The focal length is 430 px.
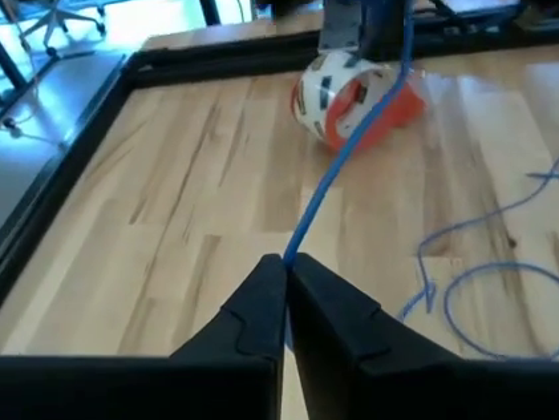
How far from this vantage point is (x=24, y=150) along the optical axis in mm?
2097

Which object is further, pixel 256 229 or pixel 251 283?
pixel 256 229

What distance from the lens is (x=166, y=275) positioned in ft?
1.23

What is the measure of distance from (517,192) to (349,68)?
17.6cm

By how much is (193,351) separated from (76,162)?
0.51m

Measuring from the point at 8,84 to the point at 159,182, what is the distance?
2.79m

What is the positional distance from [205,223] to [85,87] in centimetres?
243.7

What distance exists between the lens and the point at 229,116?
530 mm

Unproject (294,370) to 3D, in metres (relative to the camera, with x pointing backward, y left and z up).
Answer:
(-0.304, -0.009, -0.112)

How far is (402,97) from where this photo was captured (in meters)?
0.43

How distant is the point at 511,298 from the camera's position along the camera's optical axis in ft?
1.03

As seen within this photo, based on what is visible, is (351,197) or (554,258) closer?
(554,258)

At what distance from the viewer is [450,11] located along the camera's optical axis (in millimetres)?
545

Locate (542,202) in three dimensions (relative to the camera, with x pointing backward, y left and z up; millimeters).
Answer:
(-368, -211, 6)

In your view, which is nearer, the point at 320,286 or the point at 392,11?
the point at 320,286

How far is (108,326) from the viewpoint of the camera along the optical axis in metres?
0.35

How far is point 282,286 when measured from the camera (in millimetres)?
85
